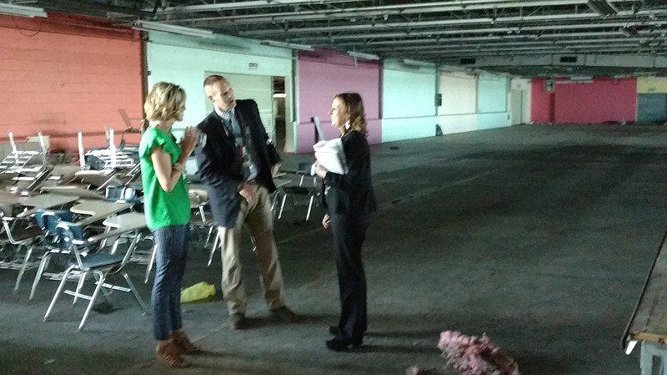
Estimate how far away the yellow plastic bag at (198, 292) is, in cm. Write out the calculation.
Edges: (180, 296), (215, 288)
True size: about 27.8 cm
Size in the image = sqrt((215 - 180)^2 + (296 - 288)^2) = 36 px
Focal length: about 640 px
Depth = focal length * true size / size in the image = 640 * 27.8 / 36 = 494.2 cm
